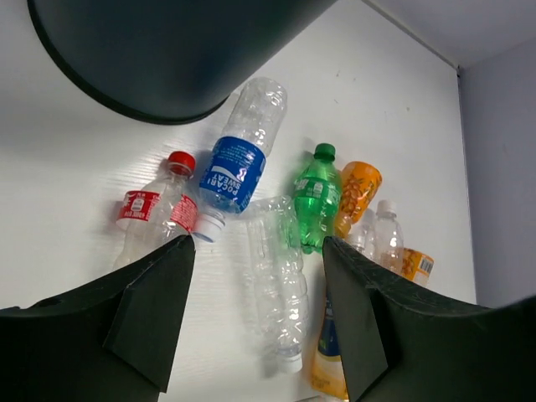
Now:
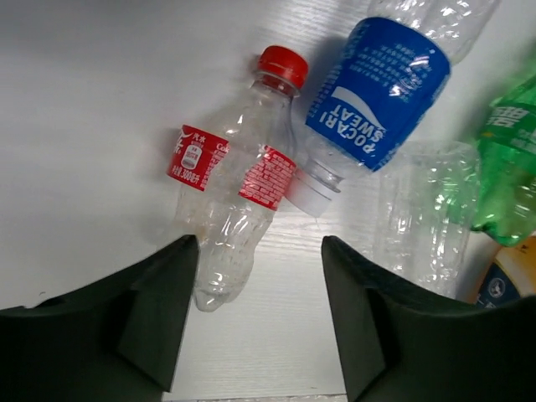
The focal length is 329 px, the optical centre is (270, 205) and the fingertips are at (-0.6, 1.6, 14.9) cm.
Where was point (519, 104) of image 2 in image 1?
[304, 177]
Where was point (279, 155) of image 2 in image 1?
[189, 199]
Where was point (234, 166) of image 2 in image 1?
[165, 206]
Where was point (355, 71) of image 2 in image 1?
[221, 158]
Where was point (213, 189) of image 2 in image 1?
[154, 218]
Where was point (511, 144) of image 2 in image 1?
[306, 195]
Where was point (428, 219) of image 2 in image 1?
[277, 242]
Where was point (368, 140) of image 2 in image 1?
[234, 188]
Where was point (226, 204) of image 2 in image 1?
[163, 226]
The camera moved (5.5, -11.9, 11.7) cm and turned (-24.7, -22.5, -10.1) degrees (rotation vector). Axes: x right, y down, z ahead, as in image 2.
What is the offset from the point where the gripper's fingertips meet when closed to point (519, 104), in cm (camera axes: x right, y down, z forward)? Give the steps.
Same point in image 1: (304, 177)
Lens distortion: small
With the camera's turn undone = (304, 177) rotated by (24.7, 22.5, 10.1) degrees = (488, 23)
Disparity in y = 23 - 104 = -81 px
Pixels from centre = 23 - 205 = -182 px
Depth = (focal length · move down - pixels from centre · move ahead) / disparity = (329 · (-11.9) - (-182) · 11.7) / (-81) = (-3915.1 - (-2129.4)) / (-81) = -1785.7 / (-81) = 22.0 cm
Right of the camera ≈ 16.9 cm
Down from the camera ≈ -6.9 cm
From the fingertips = (right, down, depth) - fingertips = (16.9, -6.9, 22.0) - (-0.6, 1.6, 14.9) = (17.5, -8.5, 7.1) cm
Between the fingers? no
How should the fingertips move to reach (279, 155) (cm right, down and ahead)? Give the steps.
Same point in image 1: (189, 199)
Lens distortion: small
With the camera's turn undone = (189, 199) rotated by (24.7, 22.5, 10.1) degrees = (336, 43)
Disparity in y = 43 - 155 = -112 px
Pixels from centre = 43 - 205 = -162 px
Depth = (focal length · move down - pixels from centre · move ahead) / disparity = (329 · (-11.9) - (-162) · 11.7) / (-112) = (-3915.1 - (-1895.4)) / (-112) = -2019.7 / (-112) = 18.0 cm
Right of the camera = (x - centre x) · depth / focal length = (279 - 270) · 18.0 / 329 = 0.5 cm
Down from the camera = (y - centre y) · depth / focal length = (155 - 205) · 18.0 / 329 = -2.7 cm
From the fingertips = (right, down, depth) - fingertips = (0.5, -2.7, 18.0) - (-0.6, 1.6, 14.9) = (1.1, -4.3, 3.1) cm
Between the fingers? no
